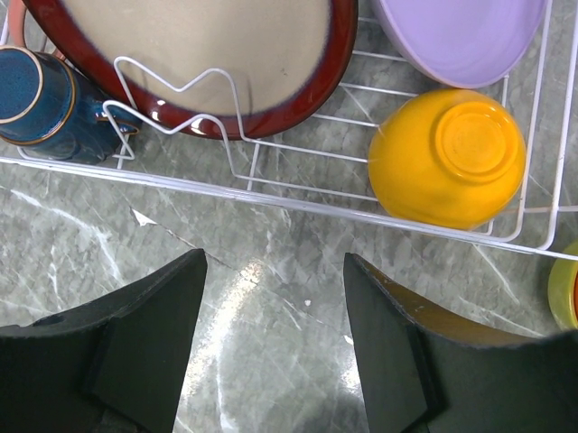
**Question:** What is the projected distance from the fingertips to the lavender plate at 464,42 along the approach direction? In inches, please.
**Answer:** Approximately 7.4 inches

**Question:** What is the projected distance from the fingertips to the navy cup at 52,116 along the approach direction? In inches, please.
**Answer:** Approximately 4.2 inches

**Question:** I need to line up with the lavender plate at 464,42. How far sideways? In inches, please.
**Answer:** Right by 5.3 inches

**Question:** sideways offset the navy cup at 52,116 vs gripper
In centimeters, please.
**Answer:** Left by 14.3 centimeters

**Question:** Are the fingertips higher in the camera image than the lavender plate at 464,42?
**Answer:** No

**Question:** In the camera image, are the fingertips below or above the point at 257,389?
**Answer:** Above

